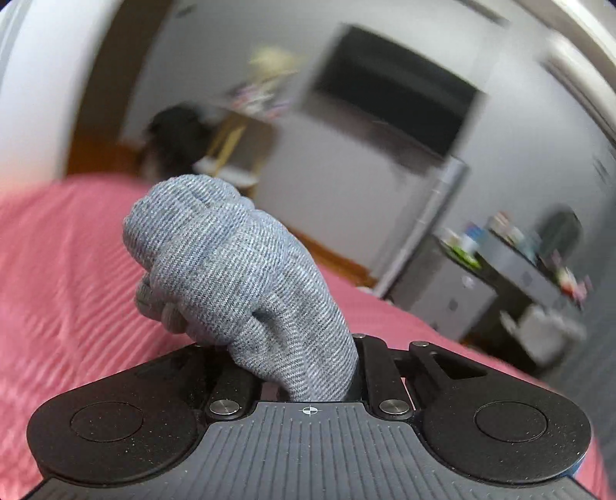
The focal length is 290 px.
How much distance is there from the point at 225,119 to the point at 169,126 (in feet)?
1.323

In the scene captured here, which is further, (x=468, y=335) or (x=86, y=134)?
(x=86, y=134)

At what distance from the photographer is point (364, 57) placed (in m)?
1.489

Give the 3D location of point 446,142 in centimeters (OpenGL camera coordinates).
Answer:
(85.1, 68.6, -154.3)

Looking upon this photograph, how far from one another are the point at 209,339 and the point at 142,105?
9.031ft

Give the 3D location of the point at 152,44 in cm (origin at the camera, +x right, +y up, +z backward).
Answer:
(-139.4, 188.3, -179.8)

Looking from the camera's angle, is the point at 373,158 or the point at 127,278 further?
the point at 373,158

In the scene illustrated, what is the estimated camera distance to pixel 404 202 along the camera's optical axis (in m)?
1.797

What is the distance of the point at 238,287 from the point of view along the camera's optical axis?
0.073 metres

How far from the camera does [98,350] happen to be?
0.234 metres

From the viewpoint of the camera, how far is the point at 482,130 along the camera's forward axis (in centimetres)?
149.0

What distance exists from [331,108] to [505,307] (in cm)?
168.2

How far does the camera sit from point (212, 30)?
1.681 meters

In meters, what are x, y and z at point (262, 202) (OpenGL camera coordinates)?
(-0.319, 0.365, -2.018)

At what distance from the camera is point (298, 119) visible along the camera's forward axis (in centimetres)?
177.9

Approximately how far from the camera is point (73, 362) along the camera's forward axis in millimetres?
205

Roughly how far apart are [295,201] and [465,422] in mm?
1960

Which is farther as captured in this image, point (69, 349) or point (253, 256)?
point (69, 349)

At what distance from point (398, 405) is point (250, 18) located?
94.91 inches

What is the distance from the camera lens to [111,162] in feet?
6.318

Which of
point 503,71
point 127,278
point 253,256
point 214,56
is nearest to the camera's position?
point 253,256

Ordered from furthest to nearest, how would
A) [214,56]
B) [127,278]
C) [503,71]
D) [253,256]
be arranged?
[214,56] → [503,71] → [127,278] → [253,256]

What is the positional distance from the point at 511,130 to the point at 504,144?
0.121m
